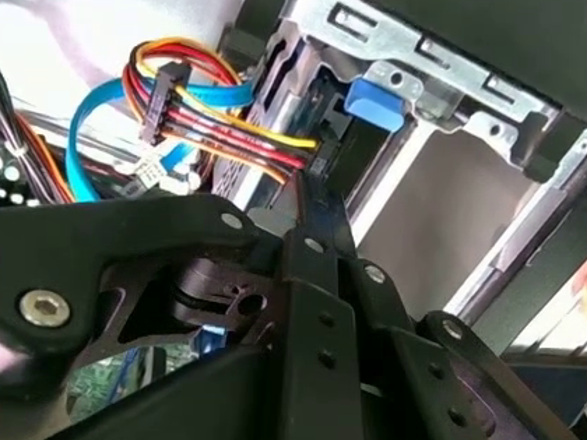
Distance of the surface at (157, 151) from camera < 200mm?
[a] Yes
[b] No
b
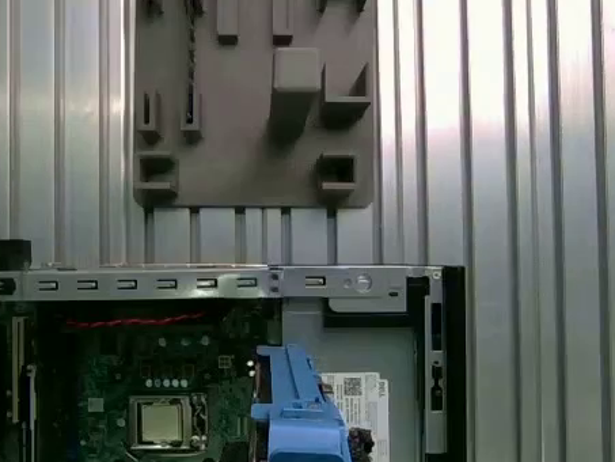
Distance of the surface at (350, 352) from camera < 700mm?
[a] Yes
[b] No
a
